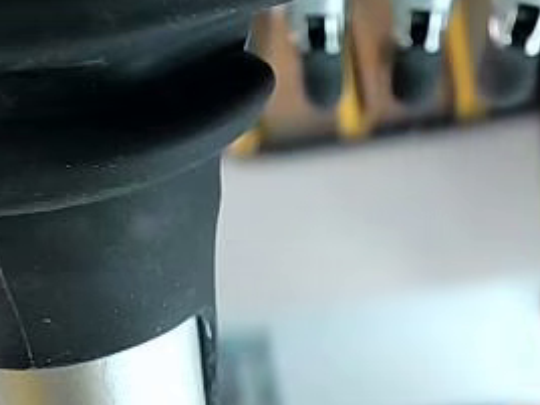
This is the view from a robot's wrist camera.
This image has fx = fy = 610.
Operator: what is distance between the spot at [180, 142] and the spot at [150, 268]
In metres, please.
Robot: approximately 0.015 m
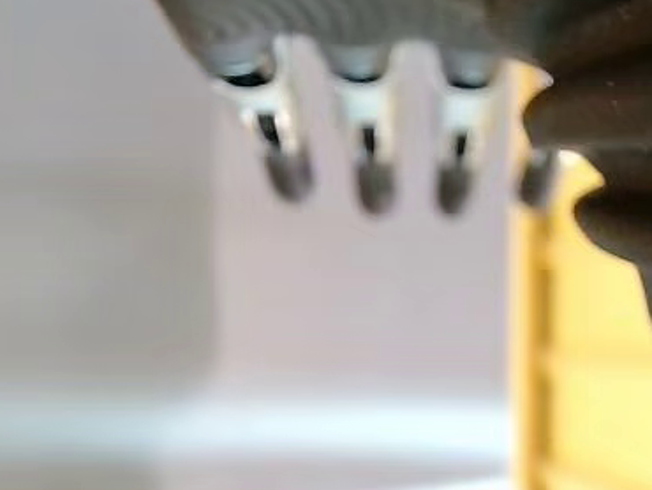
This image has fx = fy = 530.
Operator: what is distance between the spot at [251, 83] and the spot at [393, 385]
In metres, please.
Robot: approximately 0.608 m
